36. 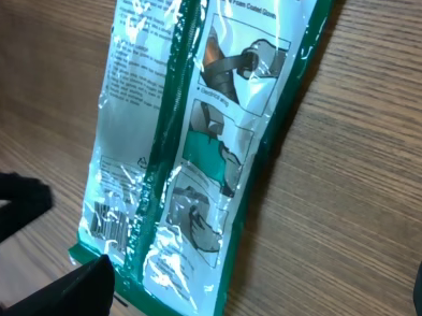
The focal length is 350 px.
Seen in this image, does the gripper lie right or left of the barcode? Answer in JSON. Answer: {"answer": "right"}
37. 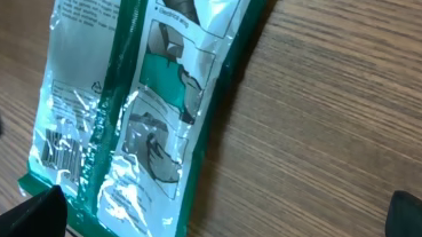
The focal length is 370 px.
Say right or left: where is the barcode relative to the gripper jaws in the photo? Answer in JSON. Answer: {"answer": "left"}
